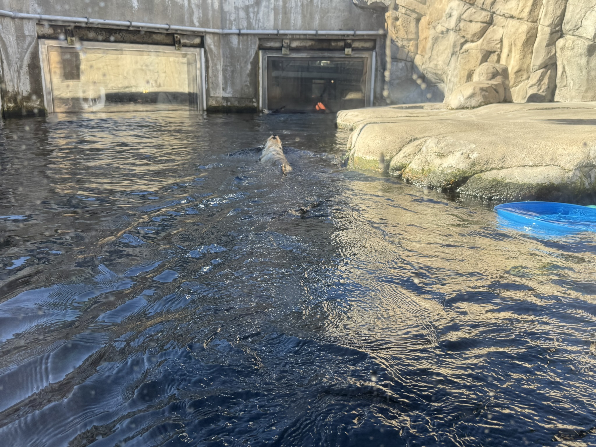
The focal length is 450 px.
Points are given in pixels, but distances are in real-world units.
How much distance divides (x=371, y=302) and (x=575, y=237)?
2.00 m

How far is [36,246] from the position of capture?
10.1 feet

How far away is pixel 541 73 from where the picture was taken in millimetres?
10148

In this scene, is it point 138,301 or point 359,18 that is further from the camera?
point 359,18

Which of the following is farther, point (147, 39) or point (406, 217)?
point (147, 39)

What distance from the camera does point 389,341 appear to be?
2066 millimetres

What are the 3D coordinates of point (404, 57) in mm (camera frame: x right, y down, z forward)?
(3311, -5159, 14148)

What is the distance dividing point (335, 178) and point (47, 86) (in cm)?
1024

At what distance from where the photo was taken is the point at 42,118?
11766 mm

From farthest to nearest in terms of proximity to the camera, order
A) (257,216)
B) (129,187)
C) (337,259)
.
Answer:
(129,187) > (257,216) > (337,259)

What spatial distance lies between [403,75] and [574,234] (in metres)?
12.0

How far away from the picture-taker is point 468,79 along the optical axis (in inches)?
450

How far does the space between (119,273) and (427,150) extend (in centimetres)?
375

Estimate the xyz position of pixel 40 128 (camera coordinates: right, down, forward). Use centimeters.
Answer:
(-544, -201, 962)

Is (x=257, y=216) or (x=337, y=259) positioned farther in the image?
(x=257, y=216)

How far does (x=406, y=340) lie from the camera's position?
6.83 feet

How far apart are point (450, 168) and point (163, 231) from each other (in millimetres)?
3105

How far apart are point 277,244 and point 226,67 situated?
1243 cm

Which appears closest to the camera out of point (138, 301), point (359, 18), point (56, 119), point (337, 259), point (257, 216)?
point (138, 301)

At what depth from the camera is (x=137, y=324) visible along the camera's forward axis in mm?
2156

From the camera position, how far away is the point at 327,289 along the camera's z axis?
257cm

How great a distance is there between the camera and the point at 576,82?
962cm

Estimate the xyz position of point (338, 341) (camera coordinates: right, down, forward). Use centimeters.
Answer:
(19, 53, 206)
